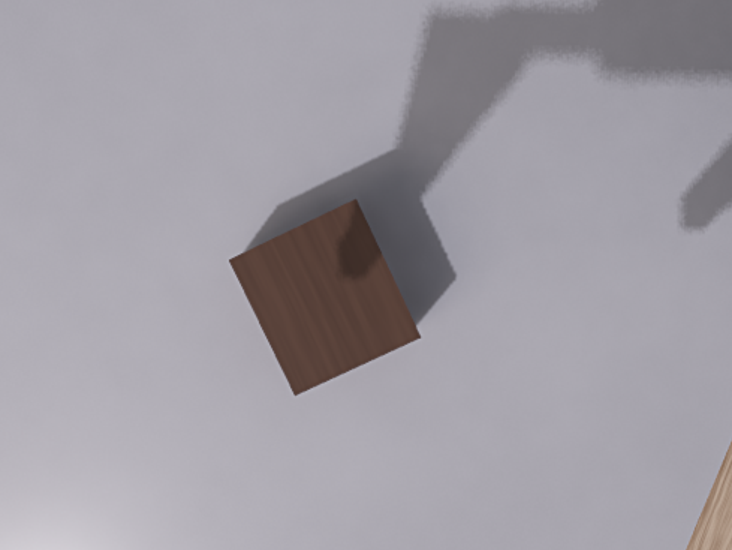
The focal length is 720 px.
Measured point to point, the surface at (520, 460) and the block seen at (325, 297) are 4in apart.
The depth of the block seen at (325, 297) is 9in.
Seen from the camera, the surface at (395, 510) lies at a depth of 10in.
